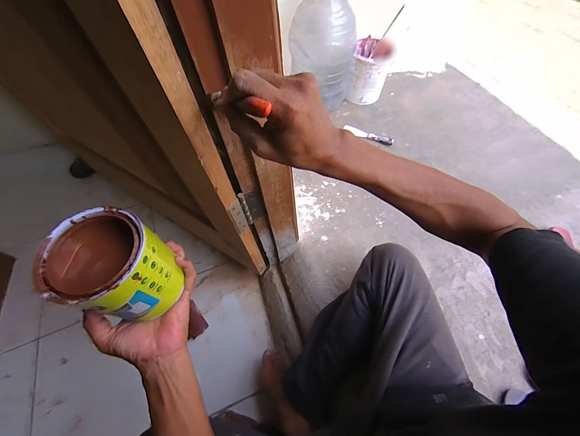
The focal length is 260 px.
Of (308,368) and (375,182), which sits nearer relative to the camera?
(375,182)

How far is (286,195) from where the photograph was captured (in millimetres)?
542

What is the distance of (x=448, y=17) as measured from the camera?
1170 mm

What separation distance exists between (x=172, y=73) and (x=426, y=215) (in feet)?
1.078

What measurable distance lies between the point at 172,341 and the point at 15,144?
153.5 cm

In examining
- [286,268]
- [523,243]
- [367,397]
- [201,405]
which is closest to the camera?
[523,243]

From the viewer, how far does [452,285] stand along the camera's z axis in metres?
0.723

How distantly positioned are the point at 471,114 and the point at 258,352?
4.172ft

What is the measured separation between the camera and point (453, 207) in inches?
11.72

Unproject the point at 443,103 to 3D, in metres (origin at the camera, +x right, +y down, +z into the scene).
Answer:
(0.666, -0.494, 1.109)

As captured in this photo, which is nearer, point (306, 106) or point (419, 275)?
point (306, 106)

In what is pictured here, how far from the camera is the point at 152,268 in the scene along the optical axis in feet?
0.939

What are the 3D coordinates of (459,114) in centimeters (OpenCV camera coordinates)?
(71.5, -43.8, 108.1)

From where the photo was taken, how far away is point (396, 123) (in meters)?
1.053

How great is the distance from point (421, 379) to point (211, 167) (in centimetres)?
52.7

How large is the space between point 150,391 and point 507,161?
128.0 centimetres

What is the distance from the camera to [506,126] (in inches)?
41.86

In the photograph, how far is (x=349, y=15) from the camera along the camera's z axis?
2.731ft

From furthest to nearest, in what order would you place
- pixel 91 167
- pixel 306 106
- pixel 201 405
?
pixel 91 167 > pixel 201 405 > pixel 306 106

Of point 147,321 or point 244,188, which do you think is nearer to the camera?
point 147,321

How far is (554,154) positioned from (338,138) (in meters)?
1.159

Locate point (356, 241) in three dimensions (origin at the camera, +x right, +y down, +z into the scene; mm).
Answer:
(208, 73, 805)

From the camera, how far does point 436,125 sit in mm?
1013
